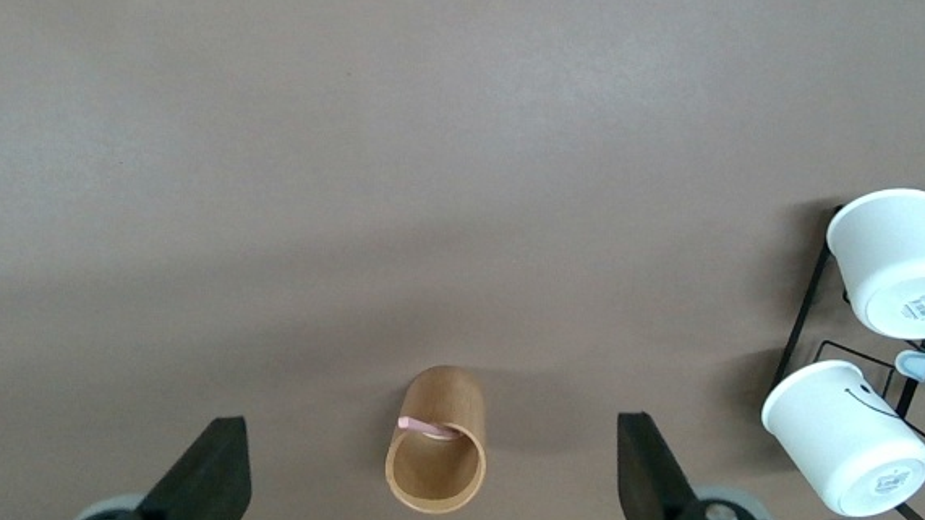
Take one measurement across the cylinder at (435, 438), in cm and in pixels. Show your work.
Real size: about 13.8 cm
Endpoints: (435, 366), (435, 512)
Apparent size = 512 - 366 = 146 px
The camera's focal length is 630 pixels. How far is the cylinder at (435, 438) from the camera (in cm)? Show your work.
Depth = focal length * real size / apparent size = 630 * 13.8 / 146 = 59.5 cm
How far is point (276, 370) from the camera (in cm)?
63.7
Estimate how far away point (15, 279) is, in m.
0.63
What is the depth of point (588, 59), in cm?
59.6
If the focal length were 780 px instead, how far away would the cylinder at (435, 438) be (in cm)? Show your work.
Depth = focal length * real size / apparent size = 780 * 13.8 / 146 = 73.7 cm
